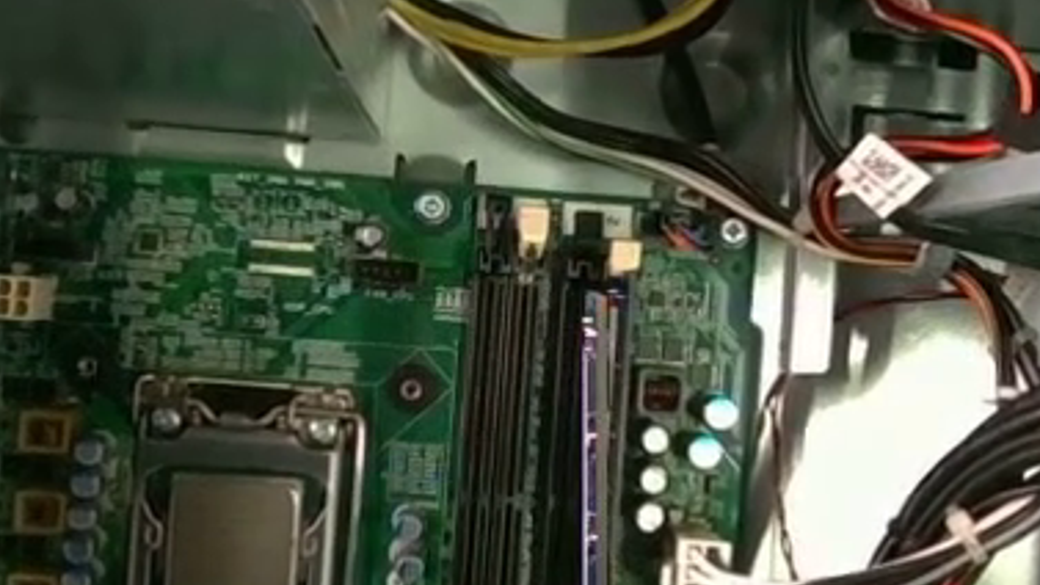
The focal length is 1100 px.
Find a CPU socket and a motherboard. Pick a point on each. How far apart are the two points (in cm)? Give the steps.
CPU socket: pixel (249, 470), depth ≈ 25.2 cm
Motherboard: pixel (164, 478), depth ≈ 25.0 cm
Gap in the image plane ≈ 1.9 cm
Depth gap = 25.2 - 25.0 = 0.2 cm
Straight-line distance = √(gap in the image plane² + depth gap²) = √(1.9² + 0.2²) = 1.9 cm
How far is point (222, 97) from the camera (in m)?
0.214
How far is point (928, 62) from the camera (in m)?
0.278
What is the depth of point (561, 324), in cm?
25.8
